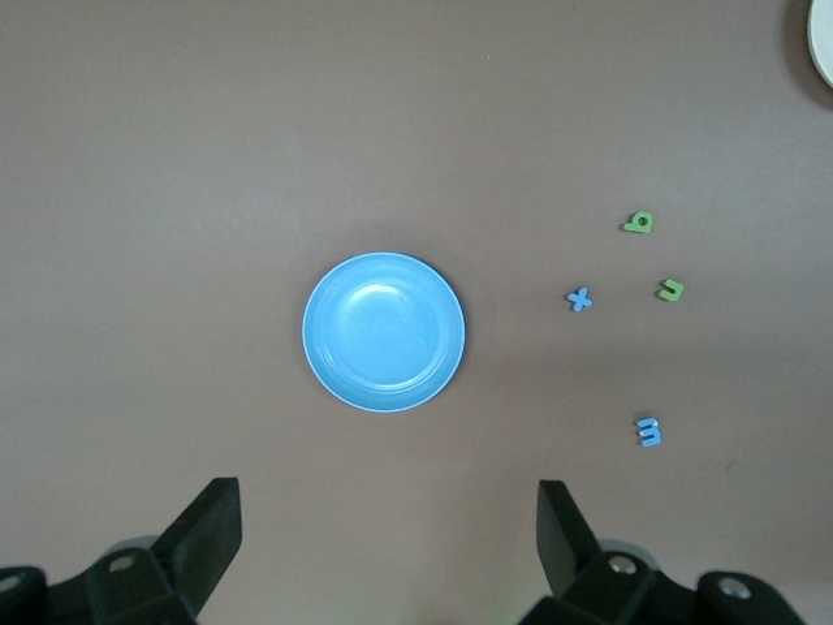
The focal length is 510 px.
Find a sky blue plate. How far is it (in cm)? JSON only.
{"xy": [383, 318], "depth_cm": 63.6}
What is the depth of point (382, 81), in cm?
59.9
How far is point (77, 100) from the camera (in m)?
0.613
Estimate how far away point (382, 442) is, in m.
0.666
